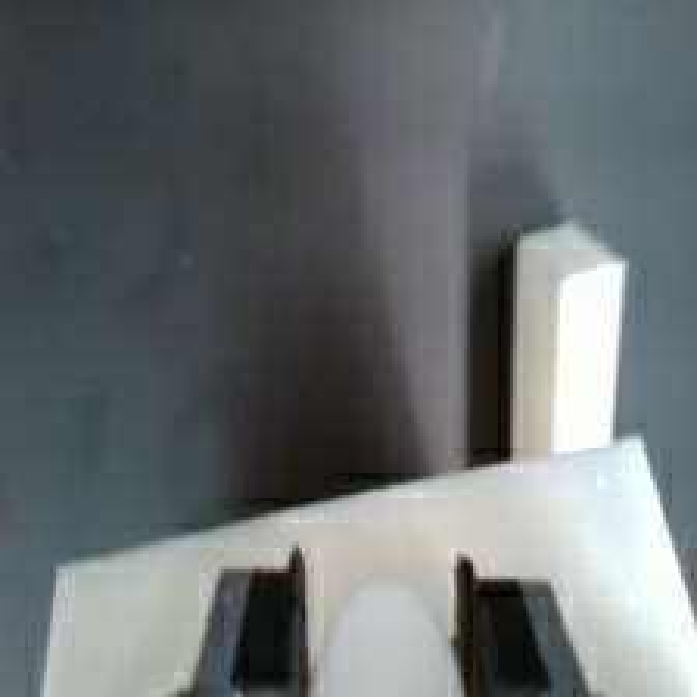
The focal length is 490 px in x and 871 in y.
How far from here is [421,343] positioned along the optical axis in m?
0.18

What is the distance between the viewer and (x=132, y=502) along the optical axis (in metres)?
0.18

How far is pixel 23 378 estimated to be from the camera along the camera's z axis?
0.16 meters

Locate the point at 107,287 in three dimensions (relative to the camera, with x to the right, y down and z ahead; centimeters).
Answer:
(-8.0, -1.0, 16.0)

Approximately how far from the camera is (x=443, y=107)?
0.546ft

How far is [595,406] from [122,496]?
6.51 inches

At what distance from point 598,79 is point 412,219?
0.07m

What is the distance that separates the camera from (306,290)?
0.563ft

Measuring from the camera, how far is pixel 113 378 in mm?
166

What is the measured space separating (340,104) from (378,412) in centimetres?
6.6

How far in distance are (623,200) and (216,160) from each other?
149 mm

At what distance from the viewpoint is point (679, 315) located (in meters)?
0.20

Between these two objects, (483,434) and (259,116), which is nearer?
(259,116)

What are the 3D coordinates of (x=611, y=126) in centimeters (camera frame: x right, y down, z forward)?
(9.4, -4.4, 17.9)

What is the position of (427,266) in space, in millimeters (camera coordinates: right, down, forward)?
(27, -16, 178)

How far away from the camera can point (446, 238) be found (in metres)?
0.18

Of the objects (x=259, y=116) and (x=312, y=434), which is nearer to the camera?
(x=259, y=116)

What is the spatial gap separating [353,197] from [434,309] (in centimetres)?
3.9

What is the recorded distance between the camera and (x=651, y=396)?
207 millimetres

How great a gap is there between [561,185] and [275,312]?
0.11m
